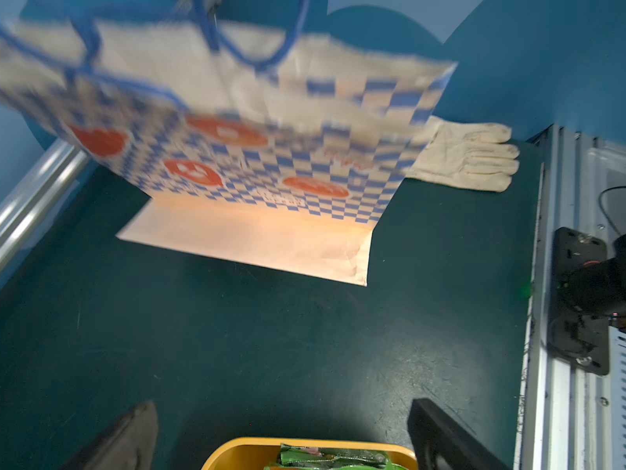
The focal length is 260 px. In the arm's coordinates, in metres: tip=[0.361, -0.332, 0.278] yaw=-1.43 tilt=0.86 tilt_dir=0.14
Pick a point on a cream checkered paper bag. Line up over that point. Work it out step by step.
Cream checkered paper bag: at (272, 155)
Going straight down, the gripper lands at: (285, 374)
Error right in the image ≈ -0.010 m
Error up in the image ≈ 0.138 m
Image right, in the arm's axes = (cos(yaw), sin(yaw)) = (cos(-1.43), sin(-1.43)) = (0.140, -0.990)
Image up, in the arm's axes = (-sin(yaw), cos(yaw)) = (0.990, 0.140)
Move = error right · image right + error up · image up = -0.010 · (0.140, -0.990) + 0.138 · (0.990, 0.140) = (0.135, 0.029) m
New position = tip + move = (0.361, -0.332) + (0.135, 0.029) = (0.496, -0.303) m
Distance to move = √(0.135² + 0.029²) = 0.138 m
Lined up to begin with (within 0.02 m)? 0.138 ≥ 0.02, so no
